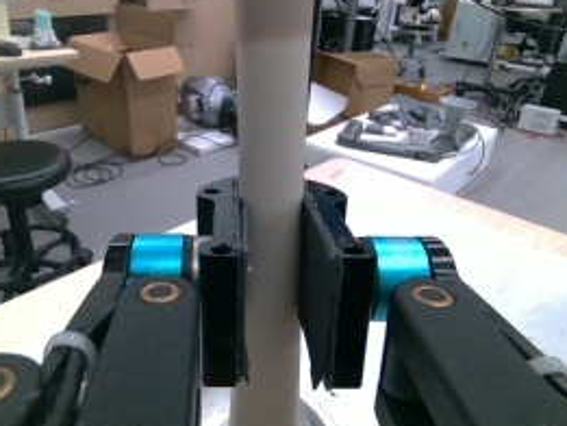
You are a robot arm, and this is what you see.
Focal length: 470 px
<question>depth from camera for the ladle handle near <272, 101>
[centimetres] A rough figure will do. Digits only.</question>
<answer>9</answer>
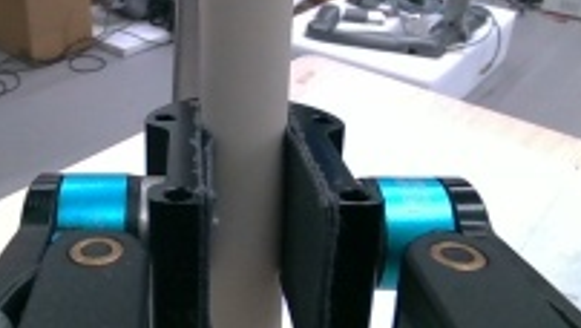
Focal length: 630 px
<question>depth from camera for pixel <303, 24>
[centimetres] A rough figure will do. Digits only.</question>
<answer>221</answer>
